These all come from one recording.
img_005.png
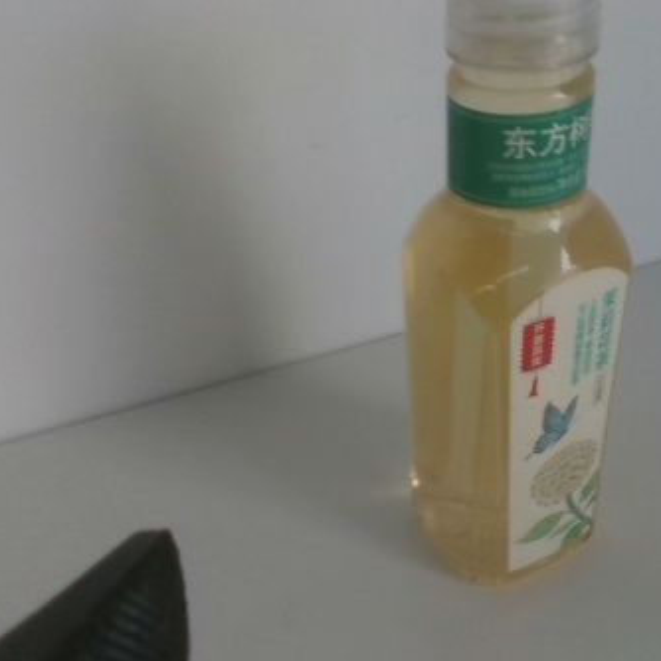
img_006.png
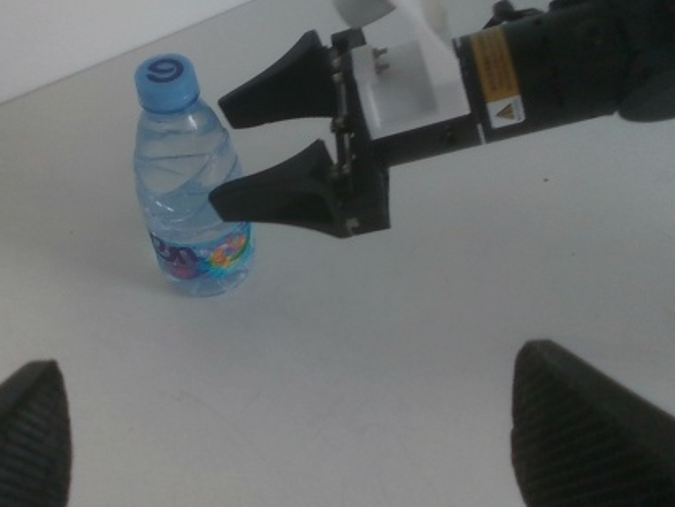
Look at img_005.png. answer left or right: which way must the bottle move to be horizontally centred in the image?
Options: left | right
left
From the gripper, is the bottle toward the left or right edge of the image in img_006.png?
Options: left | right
left
